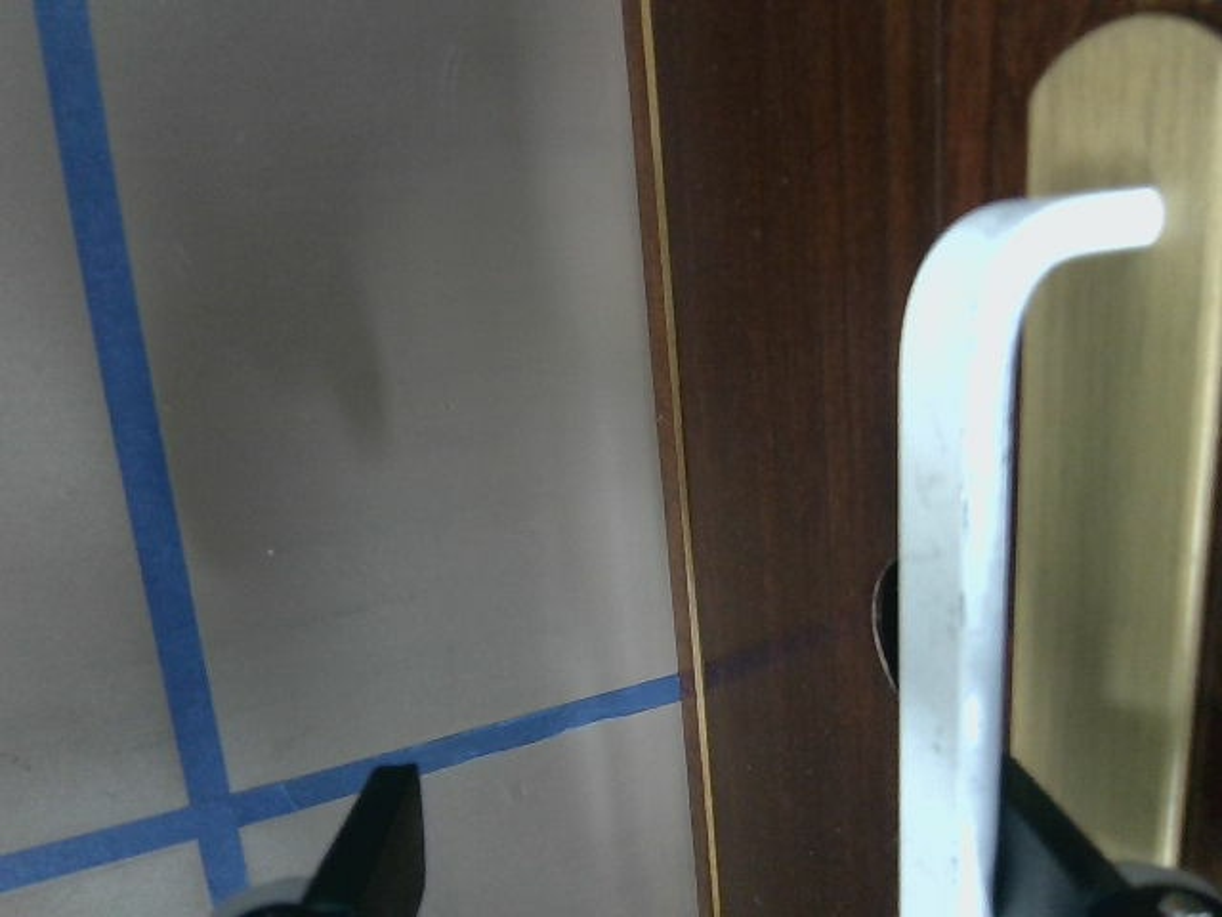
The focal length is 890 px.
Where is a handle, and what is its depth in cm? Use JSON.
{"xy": [978, 277], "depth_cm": 10.7}
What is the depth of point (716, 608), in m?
0.257
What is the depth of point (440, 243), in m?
0.234
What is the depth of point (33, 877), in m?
0.220
